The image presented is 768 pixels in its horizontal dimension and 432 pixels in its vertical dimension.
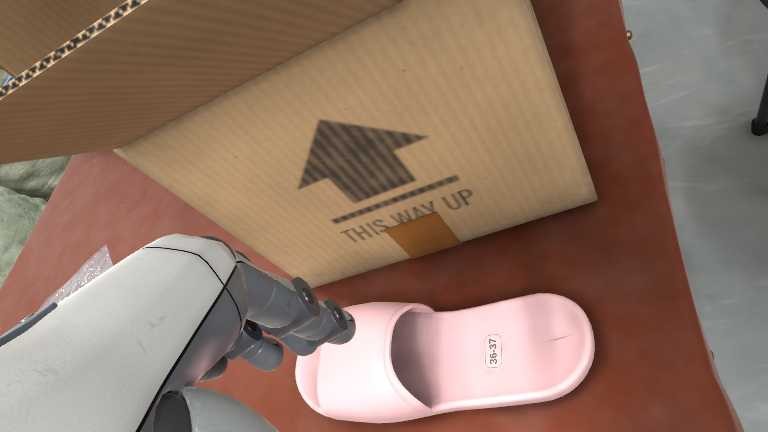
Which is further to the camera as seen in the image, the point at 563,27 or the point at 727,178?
the point at 727,178

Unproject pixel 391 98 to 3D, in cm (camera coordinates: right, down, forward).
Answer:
(0.5, -7.2, 31.6)

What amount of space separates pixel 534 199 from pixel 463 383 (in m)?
0.149

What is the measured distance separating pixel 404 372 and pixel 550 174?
0.613 ft

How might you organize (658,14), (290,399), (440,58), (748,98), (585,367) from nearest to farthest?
1. (440,58)
2. (585,367)
3. (290,399)
4. (748,98)
5. (658,14)

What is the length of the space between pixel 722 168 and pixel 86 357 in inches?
45.90

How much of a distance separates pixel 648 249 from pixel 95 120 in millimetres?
357

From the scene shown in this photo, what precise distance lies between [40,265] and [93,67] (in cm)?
80.4

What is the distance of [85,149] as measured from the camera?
1.021 feet

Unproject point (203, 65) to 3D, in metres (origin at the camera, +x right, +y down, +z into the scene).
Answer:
(-0.084, -0.070, 0.240)

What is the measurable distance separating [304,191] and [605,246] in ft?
0.747

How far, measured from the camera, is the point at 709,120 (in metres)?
1.068

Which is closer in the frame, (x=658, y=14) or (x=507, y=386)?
(x=507, y=386)

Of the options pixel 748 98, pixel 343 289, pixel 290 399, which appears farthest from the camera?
pixel 748 98

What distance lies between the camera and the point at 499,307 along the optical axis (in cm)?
38.4

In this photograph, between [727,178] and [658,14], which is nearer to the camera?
[727,178]

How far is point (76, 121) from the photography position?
249 millimetres

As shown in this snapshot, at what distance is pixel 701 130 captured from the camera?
106.6 cm

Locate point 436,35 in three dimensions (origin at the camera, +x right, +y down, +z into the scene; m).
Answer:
(0.029, -0.099, 0.282)

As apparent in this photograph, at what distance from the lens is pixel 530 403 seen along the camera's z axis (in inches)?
13.67

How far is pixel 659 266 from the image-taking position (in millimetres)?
356

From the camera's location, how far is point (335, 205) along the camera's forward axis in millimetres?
401

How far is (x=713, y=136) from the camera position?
1.046 meters
